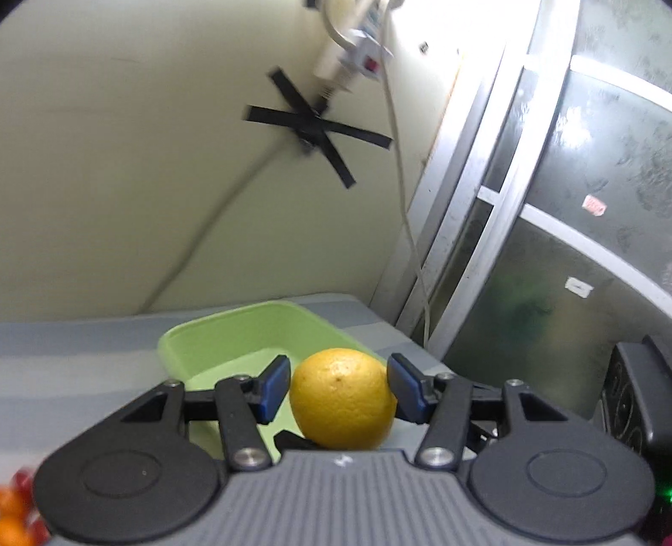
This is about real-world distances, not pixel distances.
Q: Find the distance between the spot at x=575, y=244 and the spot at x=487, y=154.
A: 8.4 in.
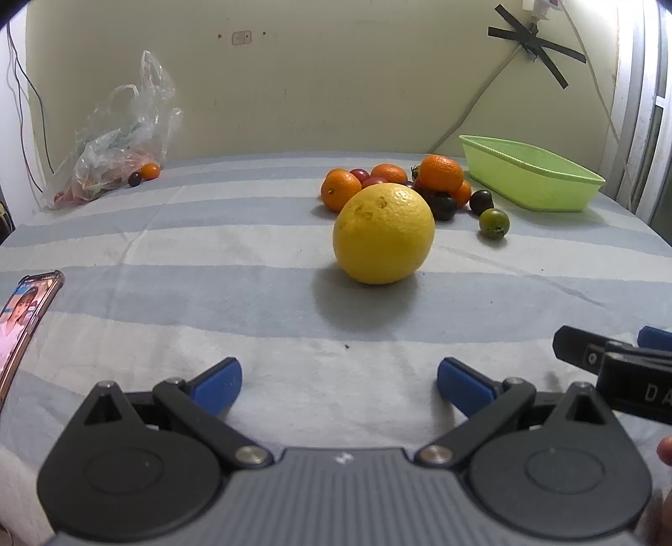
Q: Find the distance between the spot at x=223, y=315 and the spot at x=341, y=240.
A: 3.3 in.
